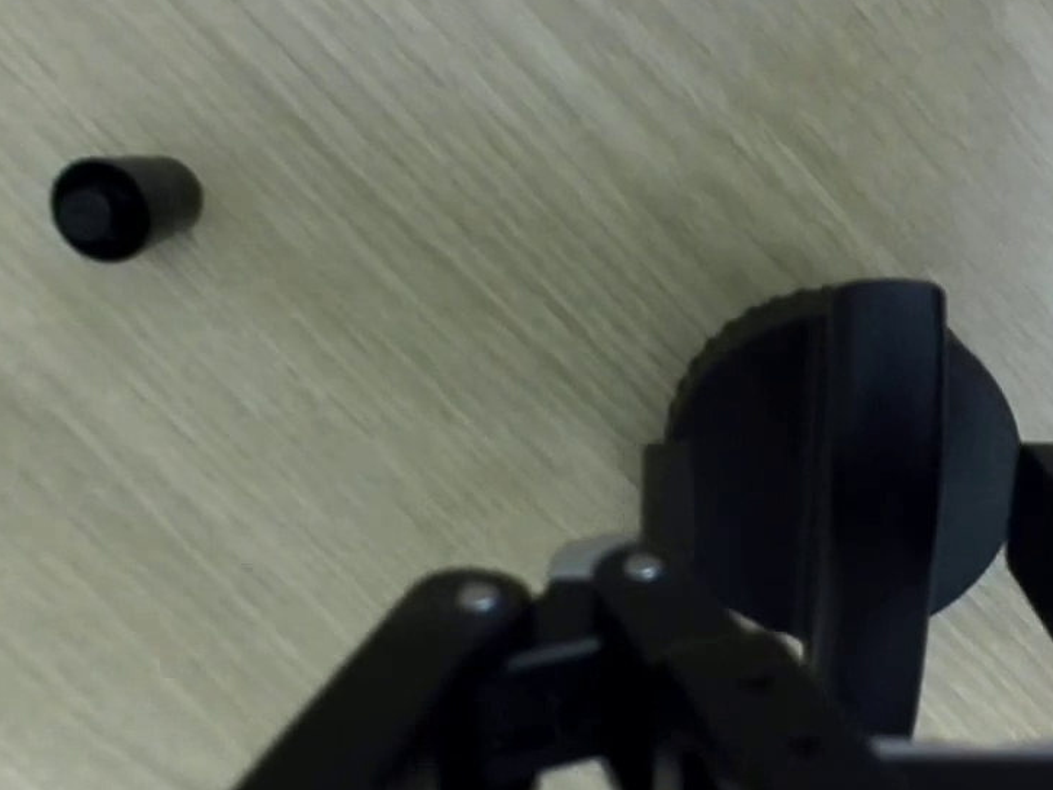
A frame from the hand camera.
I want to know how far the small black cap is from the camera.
About 7.2 inches
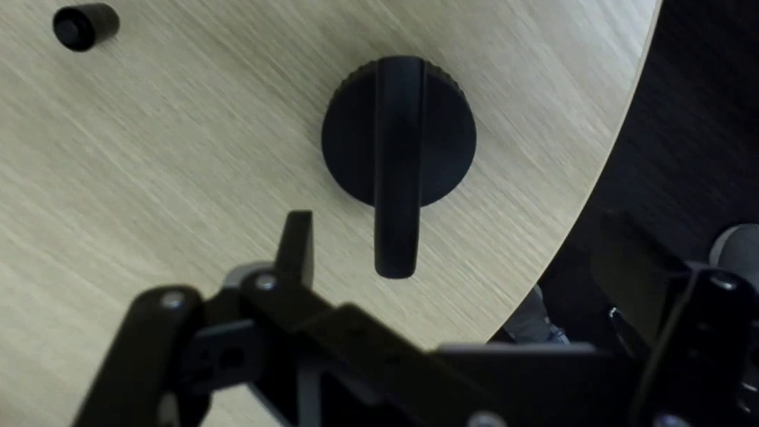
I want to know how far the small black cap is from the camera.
About 8.3 inches
